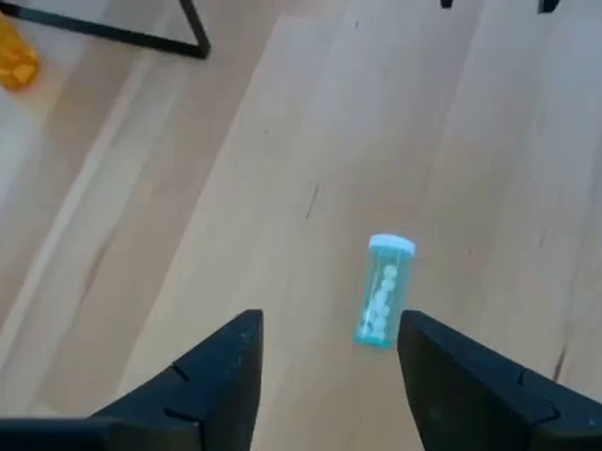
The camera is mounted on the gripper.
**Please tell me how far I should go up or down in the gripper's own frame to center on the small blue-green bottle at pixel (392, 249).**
0.033 meters down

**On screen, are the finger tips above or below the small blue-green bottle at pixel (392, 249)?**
below

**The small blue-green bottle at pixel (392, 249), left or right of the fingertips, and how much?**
0.052 meters right

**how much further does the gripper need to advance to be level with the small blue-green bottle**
0.164 meters

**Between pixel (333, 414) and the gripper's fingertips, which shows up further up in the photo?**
the gripper's fingertips

